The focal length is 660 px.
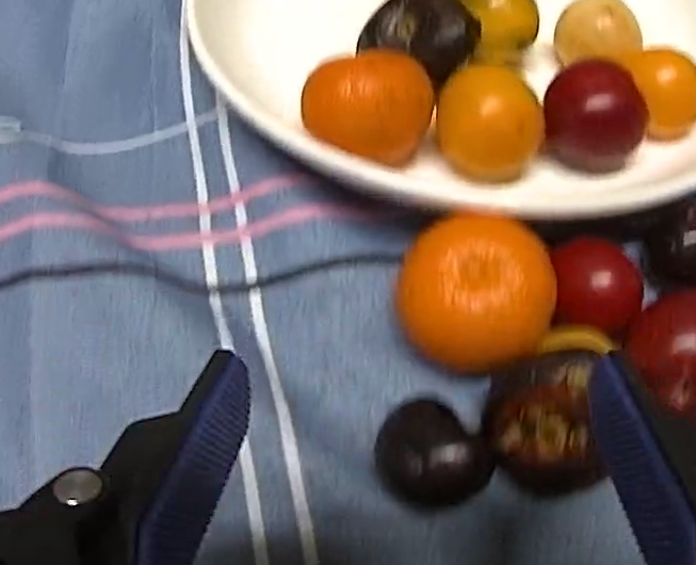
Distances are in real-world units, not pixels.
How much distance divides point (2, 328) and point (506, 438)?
15.9 cm

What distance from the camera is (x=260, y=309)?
209 mm

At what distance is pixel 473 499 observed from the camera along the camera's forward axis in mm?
173

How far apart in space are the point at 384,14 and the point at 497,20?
1.76 inches

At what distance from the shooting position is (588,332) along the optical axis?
0.179m

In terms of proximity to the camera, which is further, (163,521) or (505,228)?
(505,228)

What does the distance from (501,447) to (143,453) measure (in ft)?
0.335

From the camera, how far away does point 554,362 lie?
0.158 m

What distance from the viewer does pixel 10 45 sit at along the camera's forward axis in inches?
10.83

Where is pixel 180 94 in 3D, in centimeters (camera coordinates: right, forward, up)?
(-6.9, 25.2, 7.4)

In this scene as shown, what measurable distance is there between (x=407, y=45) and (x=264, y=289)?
0.099 meters

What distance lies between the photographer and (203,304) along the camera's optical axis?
8.04 inches

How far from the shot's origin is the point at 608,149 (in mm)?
209

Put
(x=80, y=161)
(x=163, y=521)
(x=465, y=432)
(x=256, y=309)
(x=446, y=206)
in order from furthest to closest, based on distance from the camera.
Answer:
(x=80, y=161) > (x=256, y=309) > (x=446, y=206) > (x=465, y=432) > (x=163, y=521)

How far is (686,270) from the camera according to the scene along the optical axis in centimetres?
19.2

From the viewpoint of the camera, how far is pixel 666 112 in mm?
220

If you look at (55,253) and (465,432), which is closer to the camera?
(465,432)

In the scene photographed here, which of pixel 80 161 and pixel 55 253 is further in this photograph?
pixel 80 161

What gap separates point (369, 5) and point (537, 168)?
0.393 feet

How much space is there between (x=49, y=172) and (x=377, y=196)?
0.398 feet

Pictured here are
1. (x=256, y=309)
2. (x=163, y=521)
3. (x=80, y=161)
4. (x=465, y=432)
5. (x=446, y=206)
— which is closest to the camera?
(x=163, y=521)

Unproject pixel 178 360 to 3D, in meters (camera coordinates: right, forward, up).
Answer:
(-0.050, 0.190, -0.024)

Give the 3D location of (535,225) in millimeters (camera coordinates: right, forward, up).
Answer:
(60, 204, 18)
